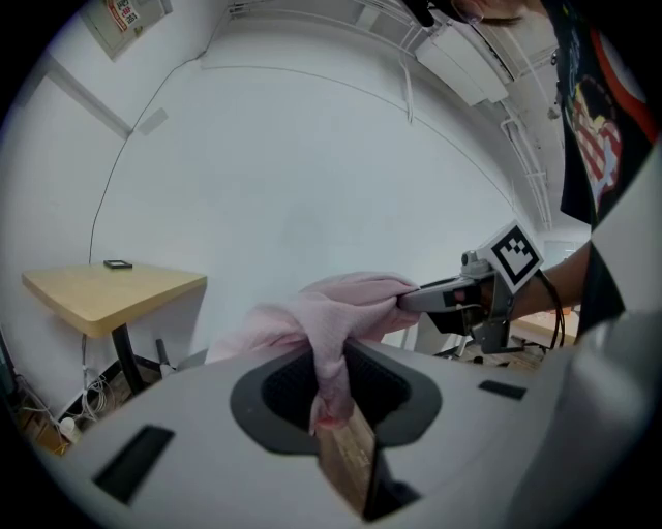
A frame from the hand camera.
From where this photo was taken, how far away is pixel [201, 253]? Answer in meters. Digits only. 0.628
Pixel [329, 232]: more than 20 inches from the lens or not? Yes
